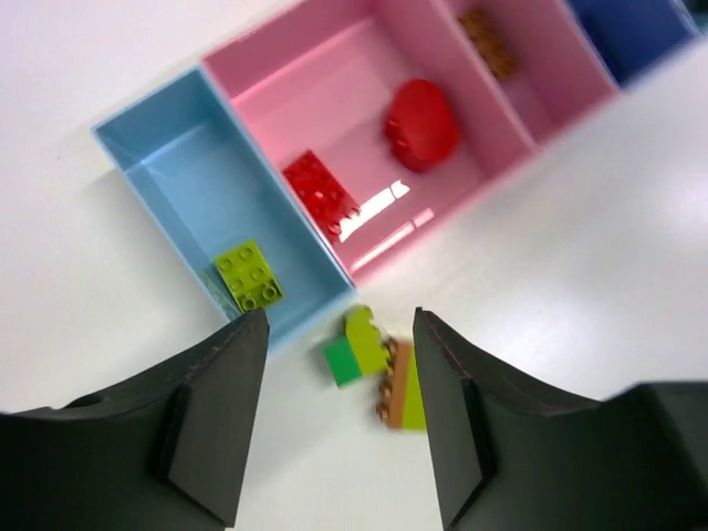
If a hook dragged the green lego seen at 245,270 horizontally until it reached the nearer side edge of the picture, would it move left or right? left
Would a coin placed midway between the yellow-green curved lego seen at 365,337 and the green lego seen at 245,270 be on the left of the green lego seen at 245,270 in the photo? no
